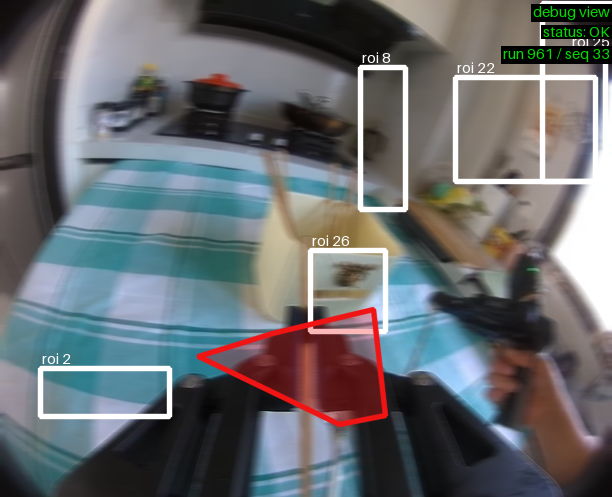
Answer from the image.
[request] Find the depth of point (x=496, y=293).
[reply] 17.0 inches
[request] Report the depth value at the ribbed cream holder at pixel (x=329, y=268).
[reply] 9.8 inches
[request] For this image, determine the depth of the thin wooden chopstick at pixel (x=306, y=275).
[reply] 5.9 inches
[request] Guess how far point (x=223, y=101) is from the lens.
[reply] 26.9 inches
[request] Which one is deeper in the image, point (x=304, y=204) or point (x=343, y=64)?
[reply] Point (x=343, y=64)
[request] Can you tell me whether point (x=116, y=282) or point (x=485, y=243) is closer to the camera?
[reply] Point (x=116, y=282)
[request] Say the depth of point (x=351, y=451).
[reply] 7.2 inches
